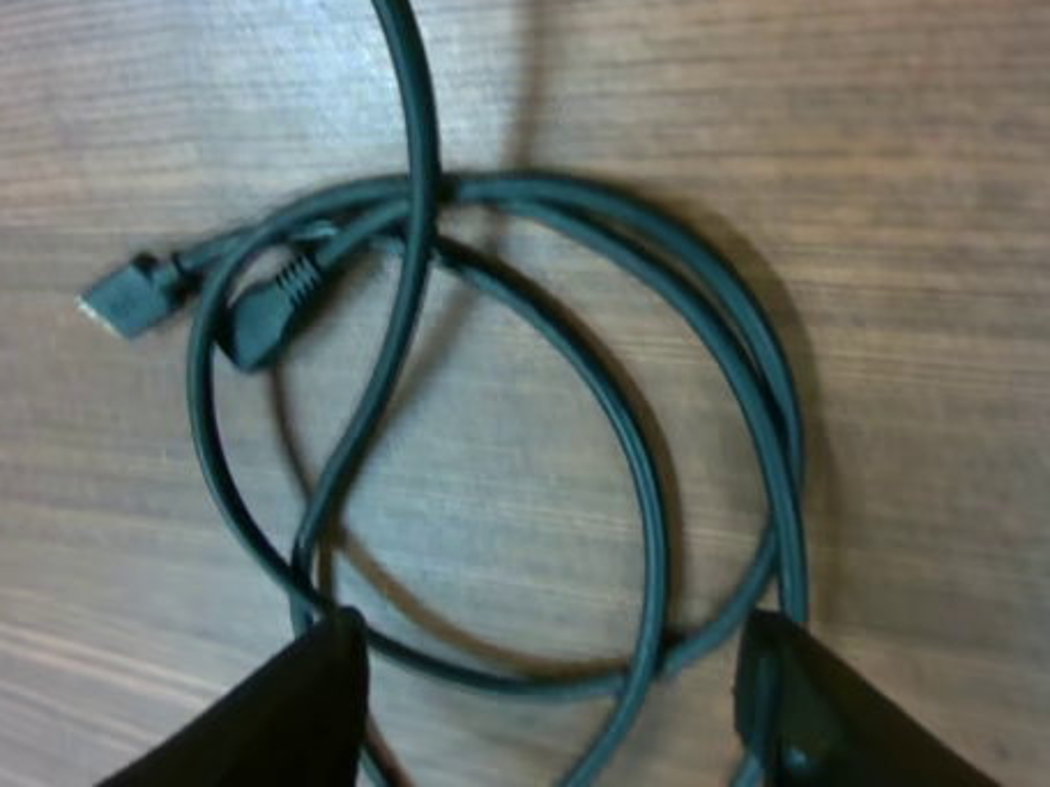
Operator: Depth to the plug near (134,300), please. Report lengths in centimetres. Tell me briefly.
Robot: The plug near (134,300) is at a depth of 17.6 centimeters.
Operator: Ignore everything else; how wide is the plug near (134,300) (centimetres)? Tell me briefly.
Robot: The plug near (134,300) is approximately 1.5 centimeters in width.
